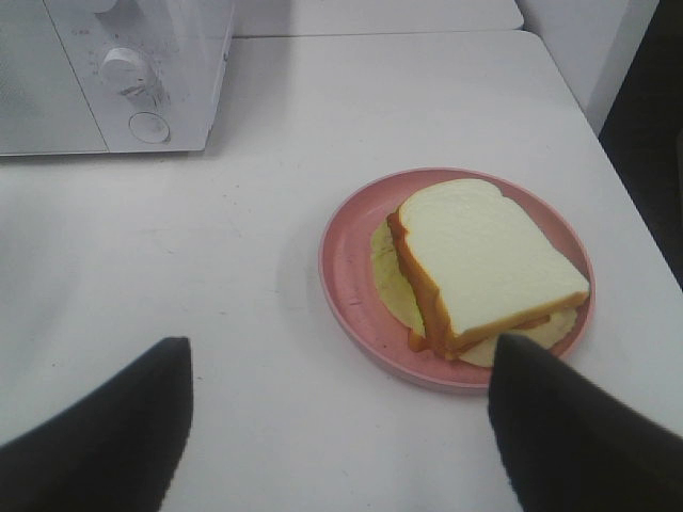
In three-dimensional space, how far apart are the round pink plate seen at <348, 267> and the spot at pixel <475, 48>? 39.0 centimetres
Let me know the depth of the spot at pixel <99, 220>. 49.1 centimetres
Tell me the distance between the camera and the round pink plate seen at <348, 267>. 44.2 centimetres
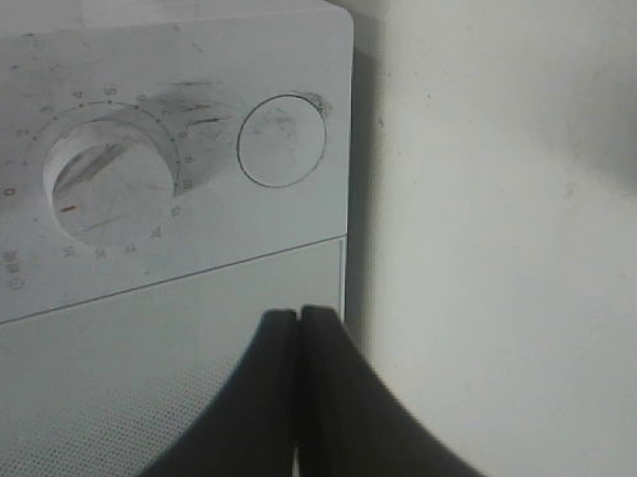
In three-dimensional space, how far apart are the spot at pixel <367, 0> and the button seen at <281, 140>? 6.8 centimetres
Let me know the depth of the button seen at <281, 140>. 23.1 centimetres
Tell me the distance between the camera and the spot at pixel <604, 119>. 16.2 centimetres
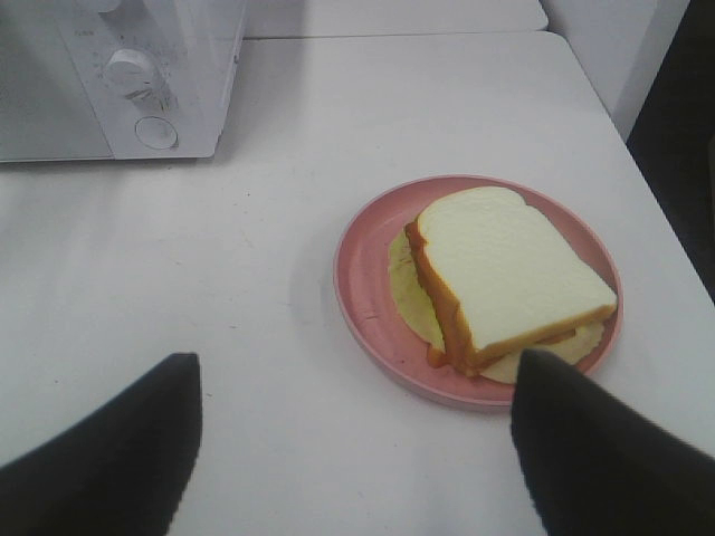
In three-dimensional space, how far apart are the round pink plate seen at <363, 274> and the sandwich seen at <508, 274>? 11.5 centimetres
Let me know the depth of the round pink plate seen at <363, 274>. 44.5 centimetres
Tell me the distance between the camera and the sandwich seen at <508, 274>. 38.8 centimetres
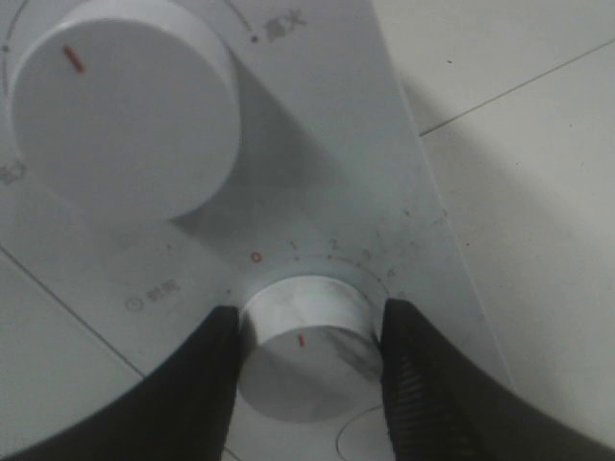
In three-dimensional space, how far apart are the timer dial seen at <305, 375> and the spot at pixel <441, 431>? 4.4 centimetres
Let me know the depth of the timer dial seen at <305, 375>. 11.3 centimetres
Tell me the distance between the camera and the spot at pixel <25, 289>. 11.5 centimetres
